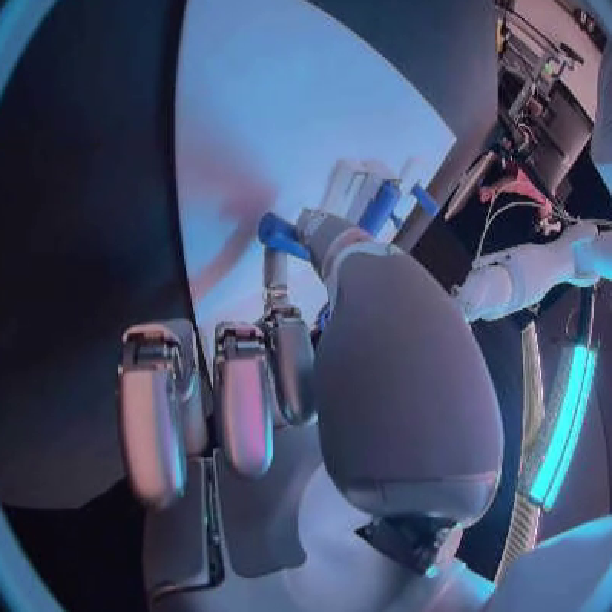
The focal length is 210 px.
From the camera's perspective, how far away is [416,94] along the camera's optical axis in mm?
122

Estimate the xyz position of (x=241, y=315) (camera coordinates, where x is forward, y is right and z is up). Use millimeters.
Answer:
(189, -61, -7)

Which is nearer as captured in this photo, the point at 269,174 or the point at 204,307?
the point at 269,174

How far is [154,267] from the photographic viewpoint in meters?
0.09

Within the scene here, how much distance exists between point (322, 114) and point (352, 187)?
0.05 metres

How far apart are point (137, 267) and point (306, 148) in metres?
0.11

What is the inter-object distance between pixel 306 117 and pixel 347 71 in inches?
1.29

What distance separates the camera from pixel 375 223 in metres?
0.17

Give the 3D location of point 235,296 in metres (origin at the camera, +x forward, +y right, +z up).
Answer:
(0.163, -0.058, 0.006)

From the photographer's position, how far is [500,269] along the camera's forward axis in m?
0.29

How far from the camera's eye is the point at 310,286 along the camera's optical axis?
0.26 metres

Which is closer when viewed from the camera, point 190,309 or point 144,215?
point 144,215

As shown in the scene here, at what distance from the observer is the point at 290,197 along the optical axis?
12.9 cm

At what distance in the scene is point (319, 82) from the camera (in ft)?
0.26

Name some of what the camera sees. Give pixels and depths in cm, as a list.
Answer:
- board (292, 118): 8.8 cm

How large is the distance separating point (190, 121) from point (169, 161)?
0.63 inches

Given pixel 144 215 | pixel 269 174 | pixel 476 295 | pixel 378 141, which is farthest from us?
pixel 476 295

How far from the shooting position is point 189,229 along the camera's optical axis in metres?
0.09
